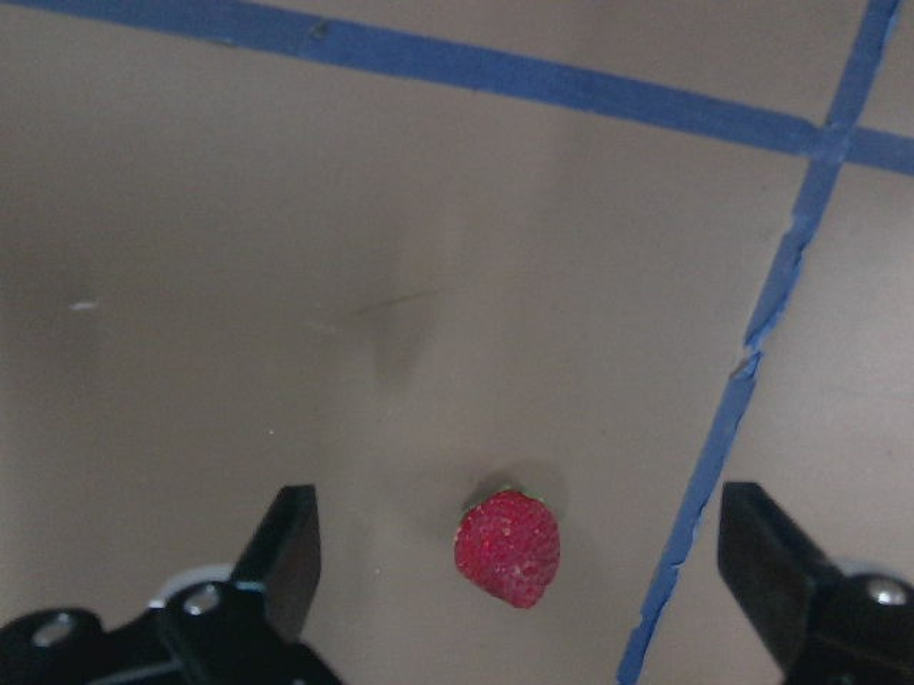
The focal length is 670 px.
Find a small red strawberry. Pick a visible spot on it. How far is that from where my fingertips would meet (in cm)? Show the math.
Where the fingertips would meet: at (516, 502), depth ≈ 15.9 cm
Small red strawberry: at (506, 543), depth ≈ 19.2 cm
Forward = object depth − fingertip depth = 19.2 − 15.9 = 3.3 cm
Right of the fingertips ≈ -0.1 cm
Down from the fingertips ≈ 2.0 cm
Total distance = √(forward² + right² + down²) = √(3.3² + (-0.1)² + 2.0²) = 3.9 cm
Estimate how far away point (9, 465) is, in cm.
18.3
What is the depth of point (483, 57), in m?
0.161
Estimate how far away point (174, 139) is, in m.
0.158
